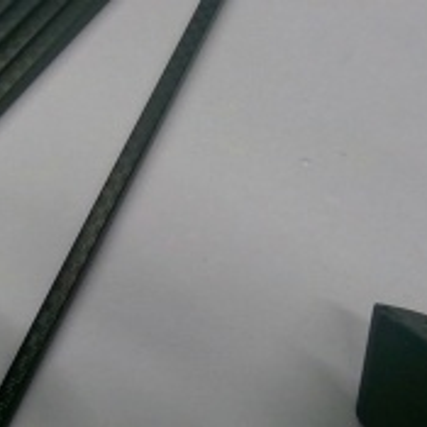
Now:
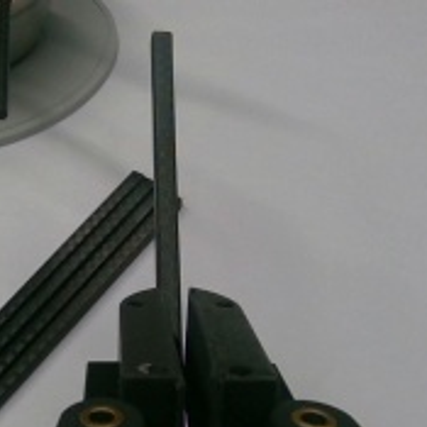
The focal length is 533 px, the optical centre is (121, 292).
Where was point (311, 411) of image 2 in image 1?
on the gripper
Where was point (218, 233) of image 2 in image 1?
out of view
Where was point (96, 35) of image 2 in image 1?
out of view
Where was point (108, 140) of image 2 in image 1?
out of view
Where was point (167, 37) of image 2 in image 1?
out of view
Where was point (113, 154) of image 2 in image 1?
out of view
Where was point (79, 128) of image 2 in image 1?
out of view
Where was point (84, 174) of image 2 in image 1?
out of view
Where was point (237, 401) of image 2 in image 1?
on the gripper
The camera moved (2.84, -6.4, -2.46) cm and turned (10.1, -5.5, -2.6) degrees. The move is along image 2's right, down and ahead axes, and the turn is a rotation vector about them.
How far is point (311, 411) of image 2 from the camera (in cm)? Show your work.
Match in image 1: it moves with the camera, so can't triangulate
Depth: about 7.0 cm
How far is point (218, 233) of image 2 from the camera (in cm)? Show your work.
Match in image 1: out of view, so can't triangulate
Depth: about 20.5 cm
